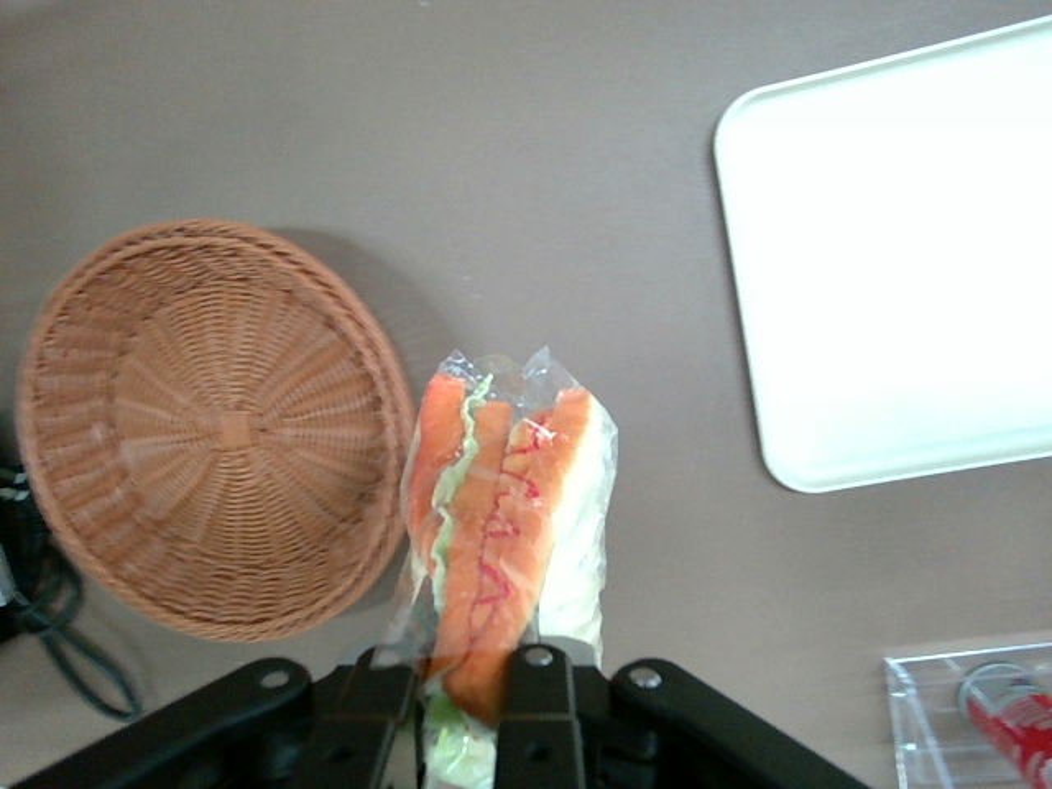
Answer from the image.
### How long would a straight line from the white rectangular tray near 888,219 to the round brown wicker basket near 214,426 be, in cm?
~48.7 centimeters

